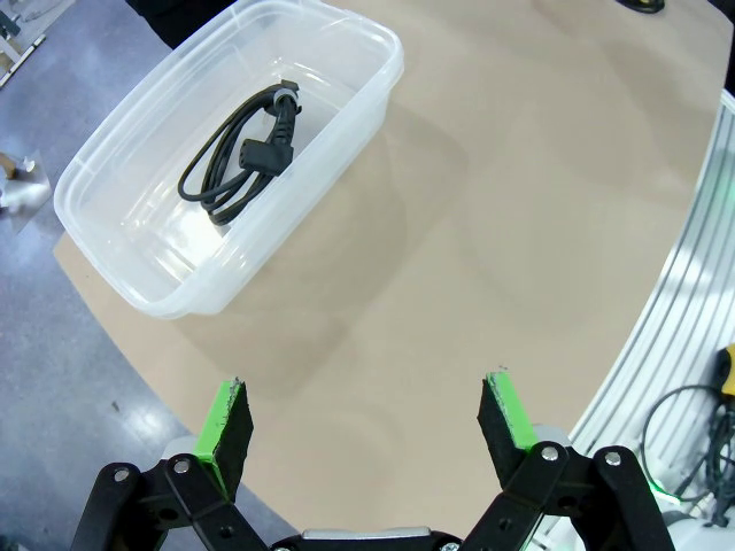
How far back from the lens is the point at [719, 255]?
A) 34.2 centimeters B) 82.9 centimeters C) 22.0 centimeters D) 53.3 centimeters
=> D
How far back from the lens is the point at [497, 78]?
A) 45.8 centimeters B) 22.5 centimeters
=> A
How far back from the lens is the point at [273, 266]?
A) 28.4 centimeters B) 40.8 centimeters C) 19.8 centimeters
=> B
